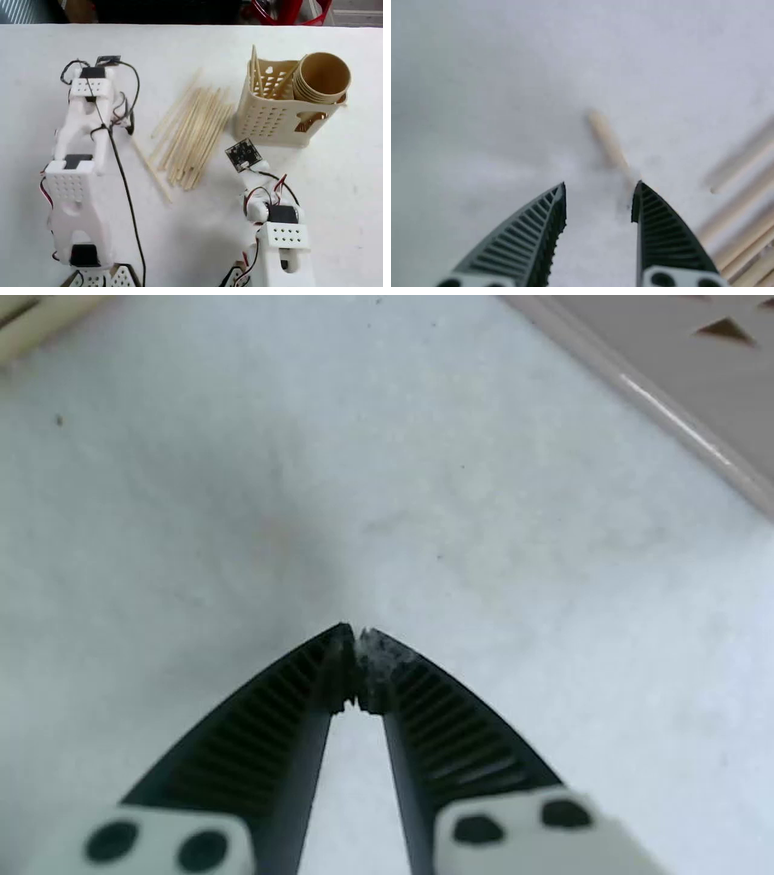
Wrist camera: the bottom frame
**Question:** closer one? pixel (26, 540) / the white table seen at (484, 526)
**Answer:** Pixel (26, 540).

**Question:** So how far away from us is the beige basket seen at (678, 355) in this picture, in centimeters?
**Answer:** 13.7 cm.

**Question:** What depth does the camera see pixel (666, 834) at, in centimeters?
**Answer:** 16.2 cm.

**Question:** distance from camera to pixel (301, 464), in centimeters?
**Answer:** 14.0 cm.

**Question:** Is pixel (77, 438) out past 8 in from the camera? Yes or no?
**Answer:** No.

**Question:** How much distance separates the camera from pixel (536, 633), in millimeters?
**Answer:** 155 mm.

